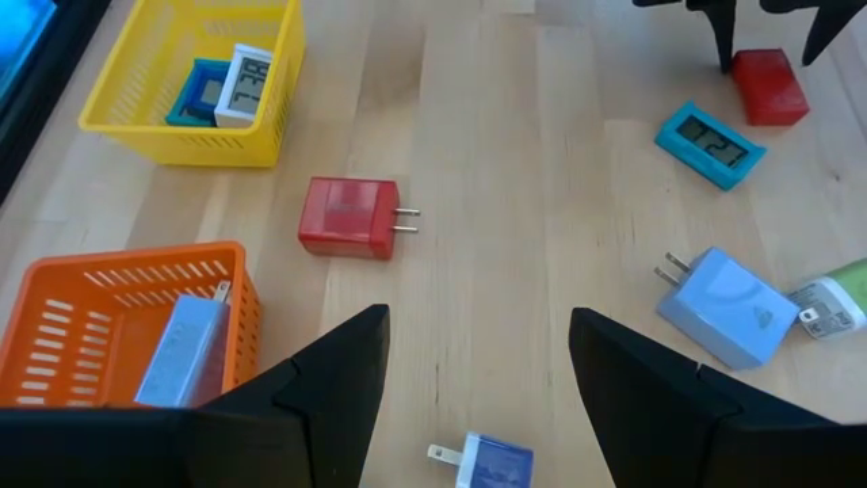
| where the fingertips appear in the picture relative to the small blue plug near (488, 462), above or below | Above |
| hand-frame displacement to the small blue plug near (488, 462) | Right 1.4 cm, down 11.3 cm, forward 6.6 cm |
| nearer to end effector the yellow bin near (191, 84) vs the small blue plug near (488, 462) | The small blue plug |
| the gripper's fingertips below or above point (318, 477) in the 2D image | Above |
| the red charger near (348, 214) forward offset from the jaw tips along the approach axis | 16.5 cm |
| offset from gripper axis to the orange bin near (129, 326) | Left 20.0 cm, down 8.0 cm |
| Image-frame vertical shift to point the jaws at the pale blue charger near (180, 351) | Down |
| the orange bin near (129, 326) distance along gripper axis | 13.7 cm |
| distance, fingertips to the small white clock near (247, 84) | 27.8 cm |
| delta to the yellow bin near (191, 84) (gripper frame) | Left 18.9 cm, up 5.9 cm, forward 23.9 cm |
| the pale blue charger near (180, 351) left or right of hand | Left |
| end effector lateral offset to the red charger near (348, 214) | Left 6.5 cm |
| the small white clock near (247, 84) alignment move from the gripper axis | Left 14.5 cm, up 5.9 cm |
